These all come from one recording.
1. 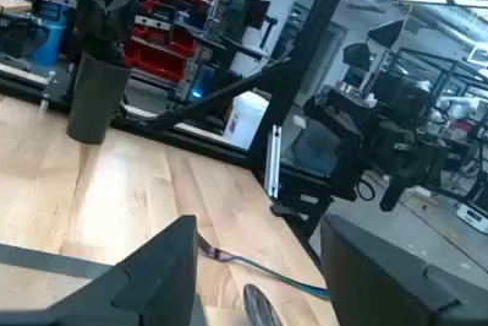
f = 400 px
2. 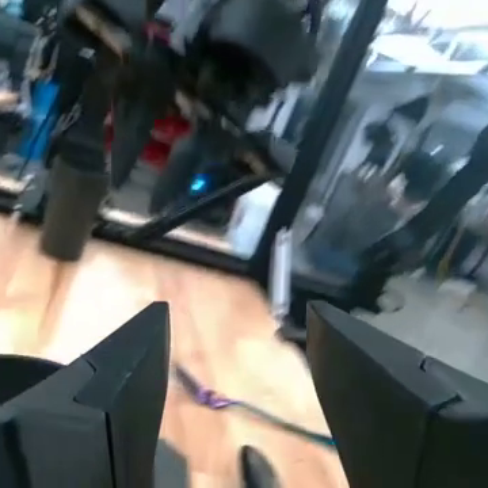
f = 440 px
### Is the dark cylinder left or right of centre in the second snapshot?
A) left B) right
A

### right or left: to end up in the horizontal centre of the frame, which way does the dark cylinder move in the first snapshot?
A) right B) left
A

